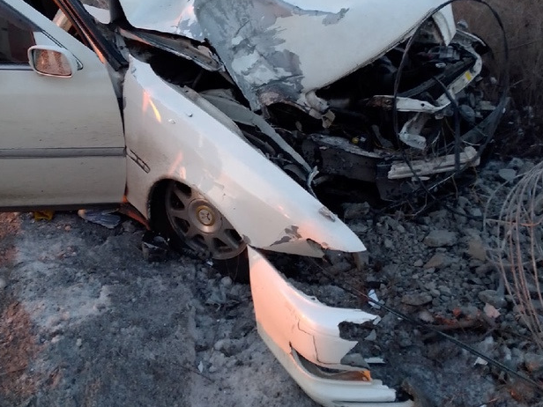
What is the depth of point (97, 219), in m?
3.664
